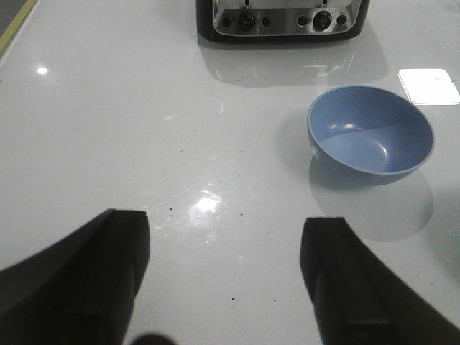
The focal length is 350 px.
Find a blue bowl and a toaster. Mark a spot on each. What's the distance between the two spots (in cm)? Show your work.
Blue bowl: pixel (369, 136), depth ≈ 44.2 cm
Toaster: pixel (224, 21), depth ≈ 53.6 cm
Offset in the image plane ≈ 25.6 cm
Depth offset = 53.6 - 44.2 = 9.4 cm
Total distance = √(offset in the image plane² + depth offset²) = √(25.6² + 9.4²) = 27.3 cm
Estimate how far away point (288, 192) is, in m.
0.401
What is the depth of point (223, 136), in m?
0.454
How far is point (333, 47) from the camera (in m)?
0.577
